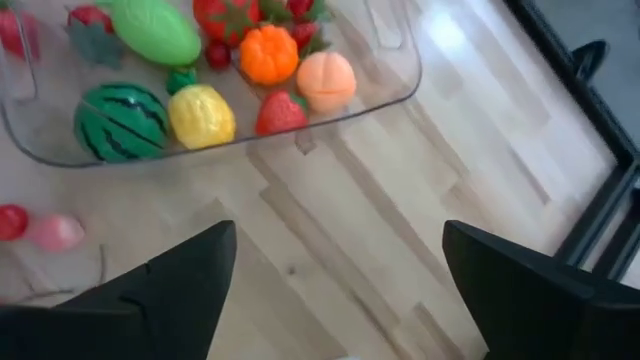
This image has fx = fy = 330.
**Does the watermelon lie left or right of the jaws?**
left

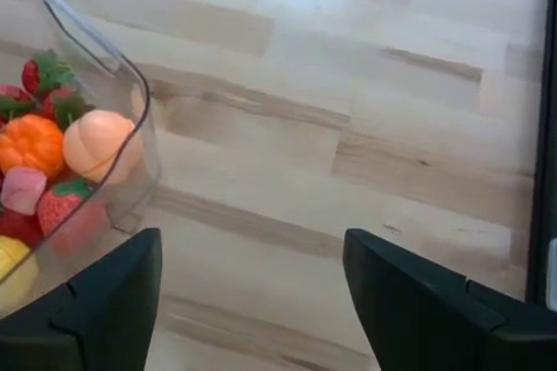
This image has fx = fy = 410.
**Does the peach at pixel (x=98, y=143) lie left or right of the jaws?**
left

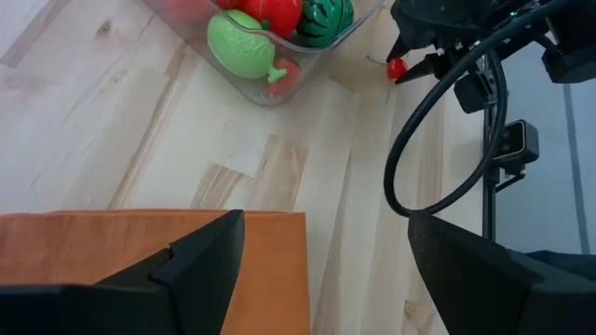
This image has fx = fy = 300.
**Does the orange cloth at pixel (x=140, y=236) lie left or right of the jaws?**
left

